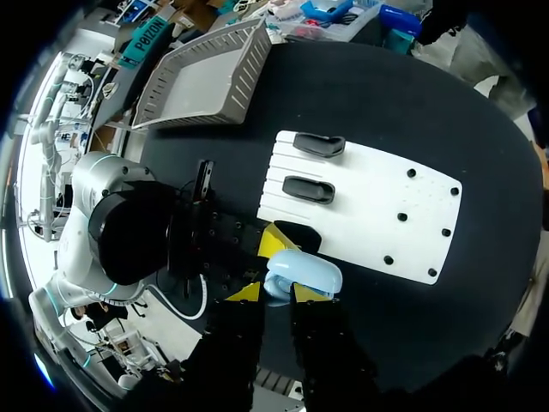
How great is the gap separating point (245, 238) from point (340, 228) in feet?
0.498

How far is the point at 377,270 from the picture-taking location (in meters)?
0.223

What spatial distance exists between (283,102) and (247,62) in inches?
3.92

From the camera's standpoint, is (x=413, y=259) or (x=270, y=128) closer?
(x=413, y=259)

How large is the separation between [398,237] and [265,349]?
0.324 meters

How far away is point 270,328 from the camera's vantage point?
0.288 m

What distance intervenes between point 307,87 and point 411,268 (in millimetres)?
323

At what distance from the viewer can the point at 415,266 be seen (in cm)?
19.5

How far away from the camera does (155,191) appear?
0.135m

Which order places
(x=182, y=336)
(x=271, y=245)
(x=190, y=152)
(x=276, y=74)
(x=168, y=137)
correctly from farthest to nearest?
1. (x=182, y=336)
2. (x=168, y=137)
3. (x=190, y=152)
4. (x=276, y=74)
5. (x=271, y=245)

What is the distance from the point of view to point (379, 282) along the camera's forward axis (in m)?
0.221

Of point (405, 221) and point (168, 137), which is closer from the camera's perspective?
point (405, 221)

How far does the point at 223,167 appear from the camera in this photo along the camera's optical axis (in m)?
0.302

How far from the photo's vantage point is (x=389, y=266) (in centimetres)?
21.0

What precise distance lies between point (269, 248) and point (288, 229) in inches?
4.21

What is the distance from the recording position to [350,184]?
22.5 centimetres

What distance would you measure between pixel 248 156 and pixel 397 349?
440mm

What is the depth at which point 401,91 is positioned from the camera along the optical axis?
0.187 meters

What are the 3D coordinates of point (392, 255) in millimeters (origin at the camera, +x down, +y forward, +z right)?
(54, 208, 156)

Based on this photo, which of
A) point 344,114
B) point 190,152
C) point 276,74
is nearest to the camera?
point 344,114

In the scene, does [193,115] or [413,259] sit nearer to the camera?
[413,259]

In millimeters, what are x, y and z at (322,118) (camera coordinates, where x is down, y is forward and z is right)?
(-147, 239, 66)

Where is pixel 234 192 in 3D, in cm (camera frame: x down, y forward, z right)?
(-3.8, 29.5, -7.3)
